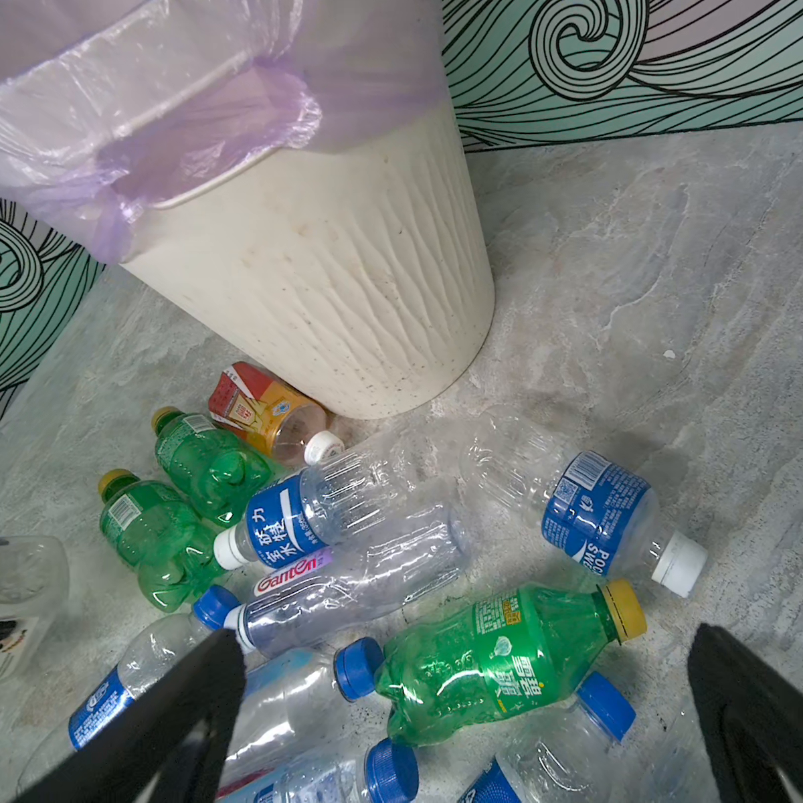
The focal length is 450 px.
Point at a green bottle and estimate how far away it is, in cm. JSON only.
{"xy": [488, 664], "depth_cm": 24.9}
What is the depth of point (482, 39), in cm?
47.9
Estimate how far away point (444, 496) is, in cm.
36.7
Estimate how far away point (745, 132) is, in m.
0.441
